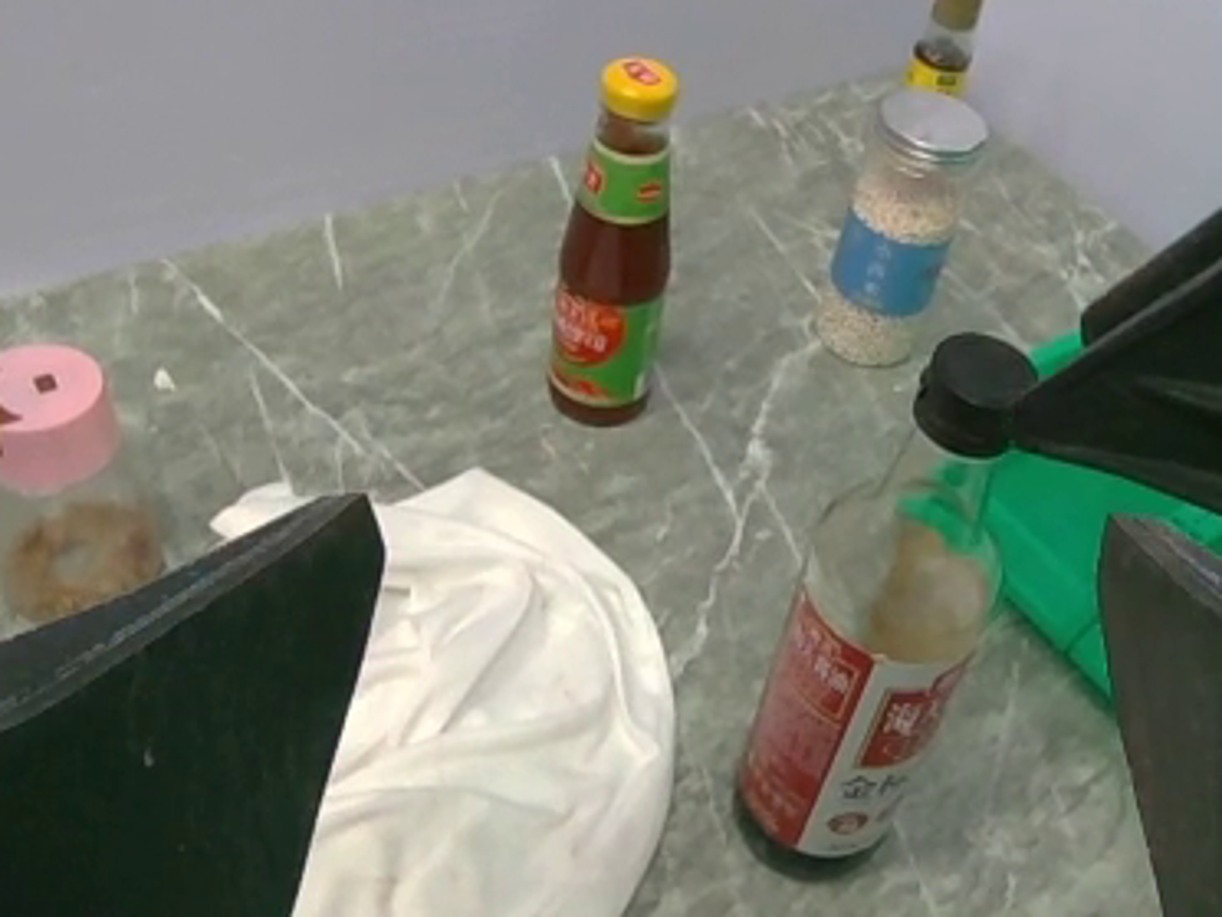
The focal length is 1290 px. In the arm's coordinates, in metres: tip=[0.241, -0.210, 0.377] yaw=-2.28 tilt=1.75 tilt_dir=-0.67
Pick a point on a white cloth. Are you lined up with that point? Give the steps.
White cloth: at (504, 770)
Going straight down, the gripper lands: below the image
Gap right in the image ≈ -0.040 m
Gap up in the image ≈ 0.177 m
Image right, in the arm's axes = (cos(yaw), sin(yaw)) = (cos(-2.28), sin(-2.28)) = (-0.651, -0.759)
Image up, in the arm's axes = (-sin(yaw), cos(yaw)) = (0.759, -0.651)
Move = gap right × image right + gap up × image up = -0.040 × (-0.651, -0.759) + 0.177 × (0.759, -0.651) = (0.160, -0.085) m
Goal = tip + move = (0.241, -0.210) + (0.160, -0.085) = (0.401, -0.295) m
Distance to move = √(0.160² + (-0.085)²) = 0.181 m
Lined up (within 0.02 m)? 0.181 ≥ 0.02, so no
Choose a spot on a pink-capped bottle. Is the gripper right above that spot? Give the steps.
Pink-capped bottle: at (73, 530)
Going straight down, the gripper lands: below the image
Gap right in the image ≈ -0.220 m
Gap up in the image ≈ 0.235 m
Image right, in the arm's axes = (cos(yaw), sin(yaw)) = (cos(-2.28), sin(-2.28)) = (-0.651, -0.759)
Image up, in the arm's axes = (-sin(yaw), cos(yaw)) = (0.759, -0.651)
Move = gap right × image right + gap up × image up = -0.220 × (-0.651, -0.759) + 0.235 × (0.759, -0.651) = (0.322, 0.014) m
Goal = tip + move = (0.241, -0.210) + (0.322, 0.014) = (0.563, -0.196) m
Distance to move = √(0.322² + 0.014²) = 0.322 m
Lined up (within 0.02 m)? 0.322 ≥ 0.02, so no
